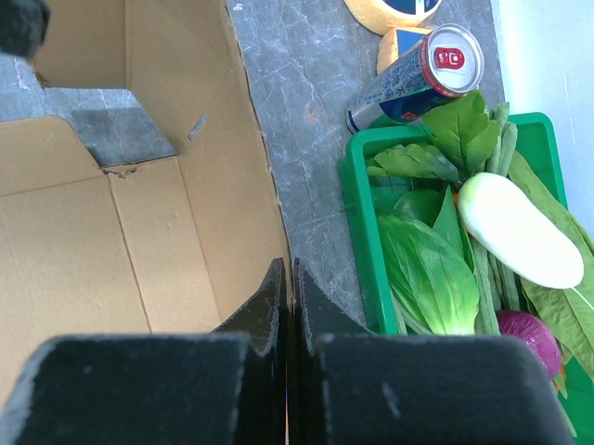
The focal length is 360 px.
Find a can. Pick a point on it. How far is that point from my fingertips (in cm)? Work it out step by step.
Where the fingertips would meet: at (289, 267), depth: about 14.9 cm
Can: at (442, 69), depth: about 26.0 cm
Ahead = object depth - fingertip depth = 26.0 - 14.9 = 11.1 cm
Right of the fingertips: about 10.8 cm
Down from the fingertips: about -13.0 cm
Straight-line distance = sqrt(ahead^2 + right^2 + down^2) = sqrt(11.1^2 + 10.8^2 + (-13.0)^2) = 20.2 cm
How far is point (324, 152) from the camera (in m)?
0.37
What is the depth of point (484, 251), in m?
0.35
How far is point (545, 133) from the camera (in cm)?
38.6
